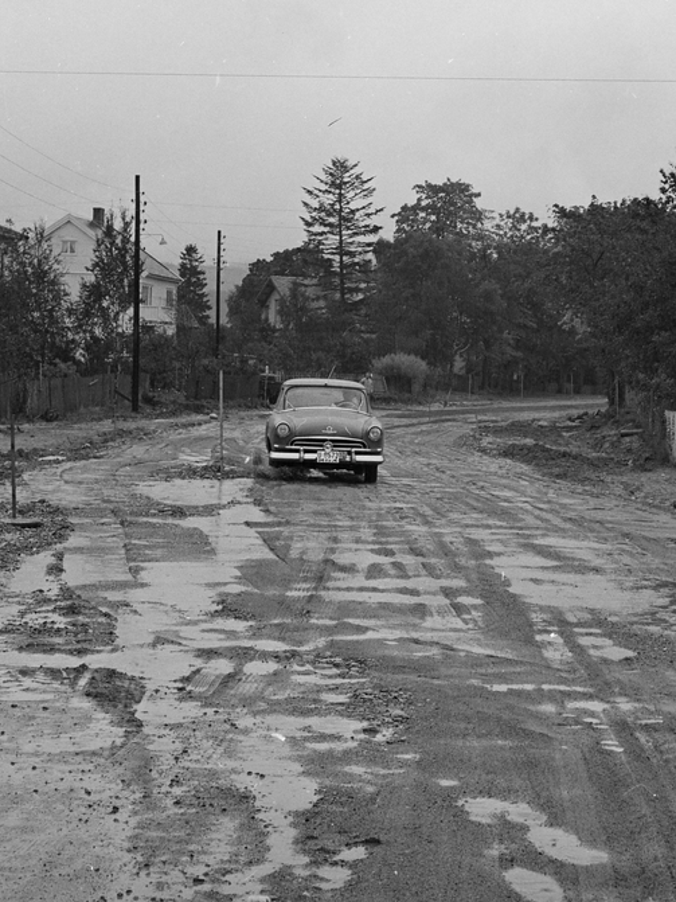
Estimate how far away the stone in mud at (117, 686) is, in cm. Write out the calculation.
Edge pixels: (87, 679), (141, 699)
Real span ≈ 33.0 cm
Span in the image = √((141 − 87)² + (699 − 679)²) = 58 px
Focal length ≈ 1560 px
Depth = focal length × real span ÷ span in the image = 1560 × 33.0 ÷ 58 = 887.6 cm
